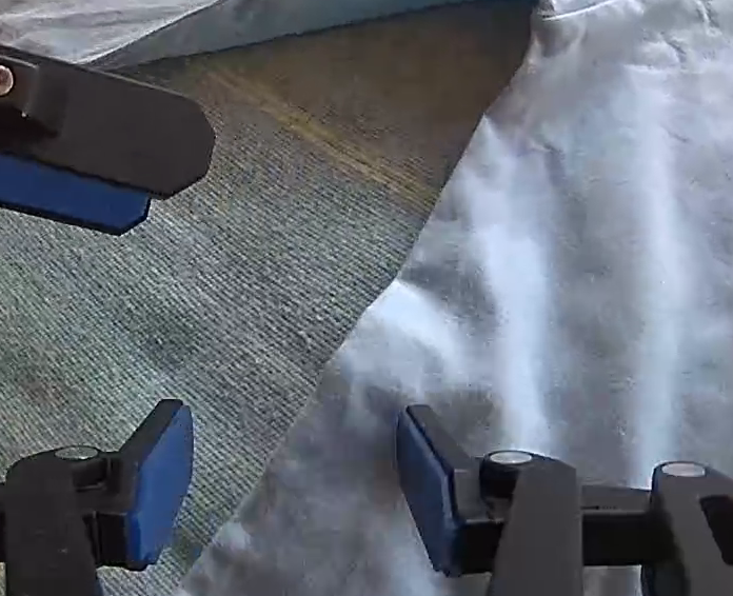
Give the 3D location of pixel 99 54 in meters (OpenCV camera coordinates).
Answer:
(-0.088, -0.080, 0.240)

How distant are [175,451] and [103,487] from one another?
0.084 ft

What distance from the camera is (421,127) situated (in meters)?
0.213

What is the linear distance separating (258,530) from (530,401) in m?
0.068

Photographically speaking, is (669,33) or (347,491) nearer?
(347,491)

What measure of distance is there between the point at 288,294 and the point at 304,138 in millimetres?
48

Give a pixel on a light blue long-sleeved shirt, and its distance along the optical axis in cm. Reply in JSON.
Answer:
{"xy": [691, 147], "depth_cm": 19.3}

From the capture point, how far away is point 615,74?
0.205m

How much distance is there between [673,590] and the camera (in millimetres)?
72

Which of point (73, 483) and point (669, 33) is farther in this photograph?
point (669, 33)

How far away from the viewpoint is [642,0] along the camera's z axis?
209 mm

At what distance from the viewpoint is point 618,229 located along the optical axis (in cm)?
18.7

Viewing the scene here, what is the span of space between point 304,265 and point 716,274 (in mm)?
104

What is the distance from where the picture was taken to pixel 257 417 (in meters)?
0.188

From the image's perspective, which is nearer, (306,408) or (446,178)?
(306,408)

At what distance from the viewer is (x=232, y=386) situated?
19.2 cm

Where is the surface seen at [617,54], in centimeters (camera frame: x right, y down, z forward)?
(7.2, -6.7, 20.5)

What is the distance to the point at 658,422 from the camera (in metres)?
0.168
